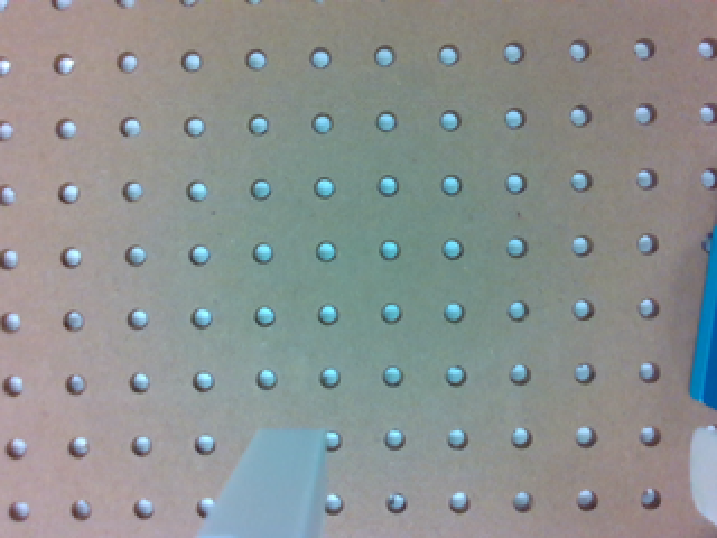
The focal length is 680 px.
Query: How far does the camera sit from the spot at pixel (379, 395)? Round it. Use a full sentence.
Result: The picture puts the spot at pixel (379, 395) at a depth of 28 centimetres.
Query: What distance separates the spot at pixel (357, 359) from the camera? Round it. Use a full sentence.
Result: The camera is separated from the spot at pixel (357, 359) by 28 centimetres.
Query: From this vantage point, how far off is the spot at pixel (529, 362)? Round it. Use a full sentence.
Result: The spot at pixel (529, 362) lies at roughly 27 centimetres from the camera.
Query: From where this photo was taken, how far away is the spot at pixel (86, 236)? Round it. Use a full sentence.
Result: The picture puts the spot at pixel (86, 236) at a depth of 27 centimetres.
